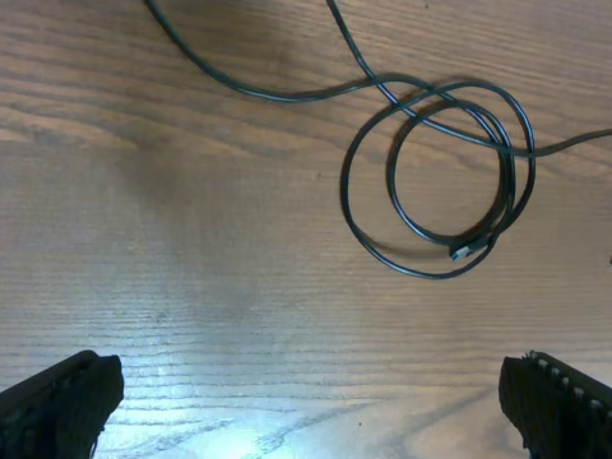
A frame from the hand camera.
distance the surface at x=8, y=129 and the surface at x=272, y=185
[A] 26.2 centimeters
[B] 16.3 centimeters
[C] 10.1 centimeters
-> B
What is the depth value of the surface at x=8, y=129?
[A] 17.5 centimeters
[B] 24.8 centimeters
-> B
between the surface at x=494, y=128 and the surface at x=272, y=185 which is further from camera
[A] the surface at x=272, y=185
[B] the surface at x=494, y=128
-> B
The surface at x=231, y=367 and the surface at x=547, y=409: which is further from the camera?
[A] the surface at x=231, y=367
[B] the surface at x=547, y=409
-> A
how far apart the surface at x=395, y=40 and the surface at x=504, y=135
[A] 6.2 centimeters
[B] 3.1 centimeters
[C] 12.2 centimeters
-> C
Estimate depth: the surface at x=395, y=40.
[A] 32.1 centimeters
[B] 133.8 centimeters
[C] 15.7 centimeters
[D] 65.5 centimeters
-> A
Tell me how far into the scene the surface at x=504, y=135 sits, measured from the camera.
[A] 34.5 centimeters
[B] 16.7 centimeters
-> A
